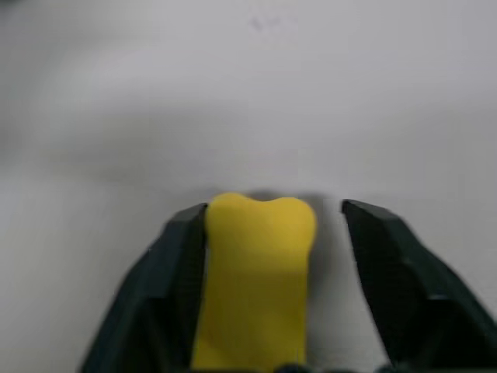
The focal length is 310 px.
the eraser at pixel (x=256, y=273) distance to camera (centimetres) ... 9
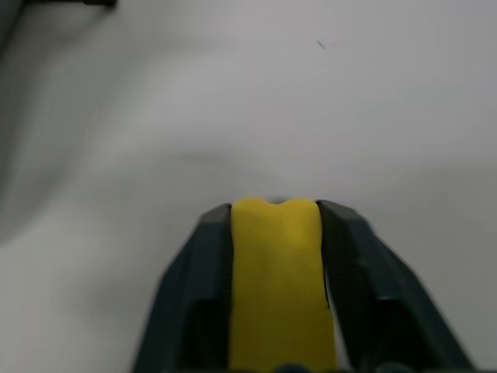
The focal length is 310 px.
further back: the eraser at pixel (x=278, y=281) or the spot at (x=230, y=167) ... spot at (x=230, y=167)
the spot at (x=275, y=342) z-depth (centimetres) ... 8
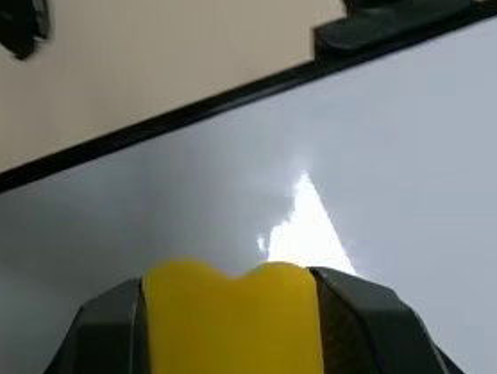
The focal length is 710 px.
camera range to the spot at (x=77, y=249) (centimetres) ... 13
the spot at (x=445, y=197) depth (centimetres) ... 13
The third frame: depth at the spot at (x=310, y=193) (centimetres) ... 13
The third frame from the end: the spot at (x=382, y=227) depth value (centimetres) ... 8
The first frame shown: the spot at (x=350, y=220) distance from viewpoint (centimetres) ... 9
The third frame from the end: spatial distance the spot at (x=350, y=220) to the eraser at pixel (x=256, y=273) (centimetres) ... 3
